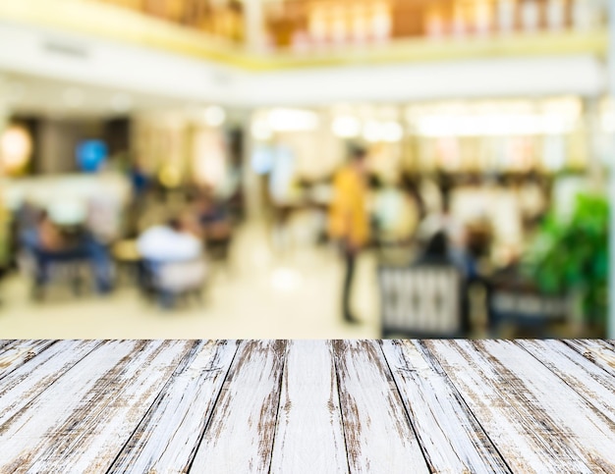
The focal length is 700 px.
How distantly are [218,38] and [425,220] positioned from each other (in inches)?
228

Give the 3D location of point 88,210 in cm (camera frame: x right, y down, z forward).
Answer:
(-310, -38, 990)

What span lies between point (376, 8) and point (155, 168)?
6627mm

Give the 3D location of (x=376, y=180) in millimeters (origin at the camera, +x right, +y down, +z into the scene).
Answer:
(1294, -1065, 13047)

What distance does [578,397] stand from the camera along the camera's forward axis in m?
1.28

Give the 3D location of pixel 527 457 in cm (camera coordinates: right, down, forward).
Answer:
(32, 32, 102)

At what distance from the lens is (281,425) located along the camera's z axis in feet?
3.76

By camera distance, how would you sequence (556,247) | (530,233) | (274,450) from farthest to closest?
(530,233) > (556,247) > (274,450)

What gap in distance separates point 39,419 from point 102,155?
15297 millimetres

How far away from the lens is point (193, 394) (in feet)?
4.27

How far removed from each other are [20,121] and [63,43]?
5.21 meters

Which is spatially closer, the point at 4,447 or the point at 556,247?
the point at 4,447

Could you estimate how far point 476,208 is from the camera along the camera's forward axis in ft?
32.1

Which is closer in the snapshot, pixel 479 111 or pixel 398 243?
pixel 398 243

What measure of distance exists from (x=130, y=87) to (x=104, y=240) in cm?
305

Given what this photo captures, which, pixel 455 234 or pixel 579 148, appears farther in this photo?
pixel 579 148

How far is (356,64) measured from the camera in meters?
12.7

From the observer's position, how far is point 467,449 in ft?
3.46

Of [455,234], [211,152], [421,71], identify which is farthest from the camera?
[211,152]

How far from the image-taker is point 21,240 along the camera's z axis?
375 inches

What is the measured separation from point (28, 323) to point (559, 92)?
915 cm

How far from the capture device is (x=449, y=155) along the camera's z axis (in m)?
16.5

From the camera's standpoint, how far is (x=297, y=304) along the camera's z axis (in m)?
7.64
